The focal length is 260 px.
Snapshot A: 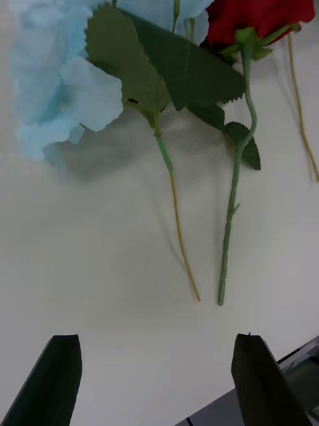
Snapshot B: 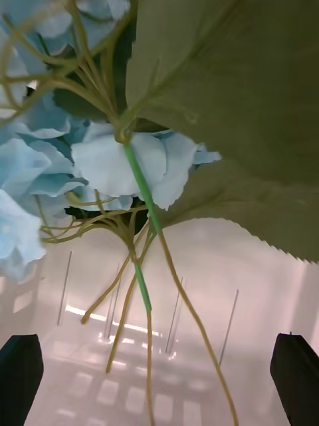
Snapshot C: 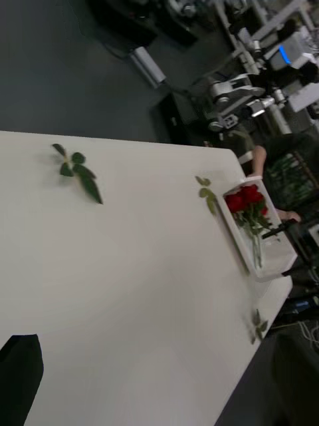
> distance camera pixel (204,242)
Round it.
Approximately 32 inches
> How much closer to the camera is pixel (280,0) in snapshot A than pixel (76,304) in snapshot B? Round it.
3 inches
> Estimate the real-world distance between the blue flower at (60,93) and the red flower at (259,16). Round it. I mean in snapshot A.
Approximately 6 inches
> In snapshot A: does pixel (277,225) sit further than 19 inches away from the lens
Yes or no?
No
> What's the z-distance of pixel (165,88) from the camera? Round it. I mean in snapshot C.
Approximately 109 inches
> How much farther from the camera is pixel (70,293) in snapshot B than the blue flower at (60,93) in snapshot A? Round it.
4 inches
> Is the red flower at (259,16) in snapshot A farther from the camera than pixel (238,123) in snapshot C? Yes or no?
No
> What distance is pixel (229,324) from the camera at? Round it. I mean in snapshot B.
Approximately 9 inches
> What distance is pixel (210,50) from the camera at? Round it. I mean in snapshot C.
Approximately 177 inches
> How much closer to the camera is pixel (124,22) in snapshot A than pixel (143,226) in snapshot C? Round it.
22 inches
